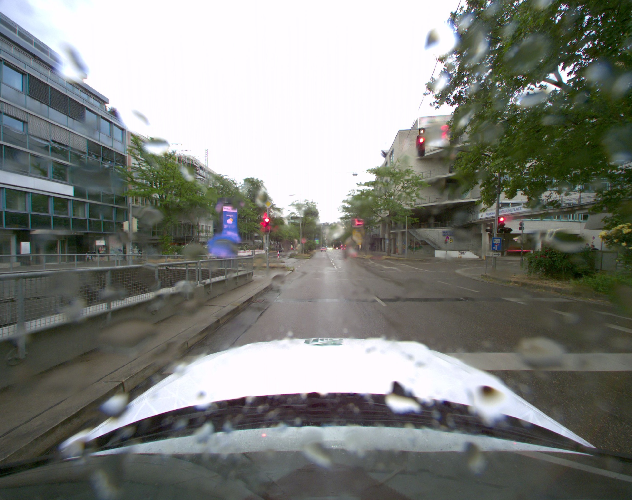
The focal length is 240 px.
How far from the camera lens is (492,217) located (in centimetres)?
2771

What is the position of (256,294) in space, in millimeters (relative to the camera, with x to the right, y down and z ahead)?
(-2091, 1481, 7703)

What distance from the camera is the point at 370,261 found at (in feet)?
98.5

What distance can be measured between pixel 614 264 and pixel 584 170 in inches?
400

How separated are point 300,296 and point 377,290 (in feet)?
10.1

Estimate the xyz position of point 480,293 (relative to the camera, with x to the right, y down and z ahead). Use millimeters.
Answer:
(5499, 1508, 8143)

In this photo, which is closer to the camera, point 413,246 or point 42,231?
point 42,231

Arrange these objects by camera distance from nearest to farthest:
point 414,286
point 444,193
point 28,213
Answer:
point 414,286 < point 28,213 < point 444,193

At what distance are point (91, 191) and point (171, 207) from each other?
7659 mm

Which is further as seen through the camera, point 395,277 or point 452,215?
point 452,215

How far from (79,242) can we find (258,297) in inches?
1076

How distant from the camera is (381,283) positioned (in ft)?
34.9

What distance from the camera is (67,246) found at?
22.3m

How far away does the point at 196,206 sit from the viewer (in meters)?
29.6

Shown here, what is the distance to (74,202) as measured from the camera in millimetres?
23945

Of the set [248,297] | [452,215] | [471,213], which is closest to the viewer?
[248,297]

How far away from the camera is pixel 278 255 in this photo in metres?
27.8

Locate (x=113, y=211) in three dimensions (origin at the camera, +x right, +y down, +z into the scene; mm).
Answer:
(-23360, -4193, 26734)

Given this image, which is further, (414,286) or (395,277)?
(395,277)

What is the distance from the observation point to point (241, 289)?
27.2ft

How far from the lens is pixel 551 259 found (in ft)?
31.7

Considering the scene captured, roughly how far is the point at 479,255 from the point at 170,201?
4091 centimetres

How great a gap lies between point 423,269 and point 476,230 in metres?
24.5
